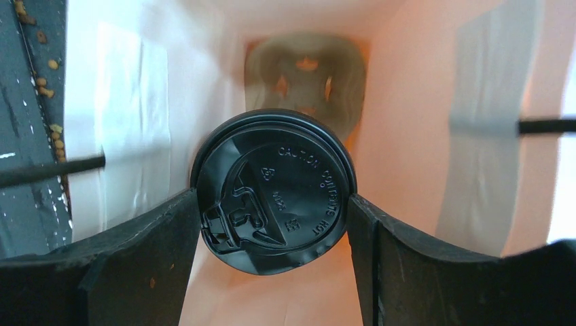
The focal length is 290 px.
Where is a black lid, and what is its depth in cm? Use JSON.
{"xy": [272, 179], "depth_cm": 13.7}
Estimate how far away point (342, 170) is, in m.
0.13
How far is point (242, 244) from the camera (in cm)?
14.4
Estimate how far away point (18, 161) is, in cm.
22.7
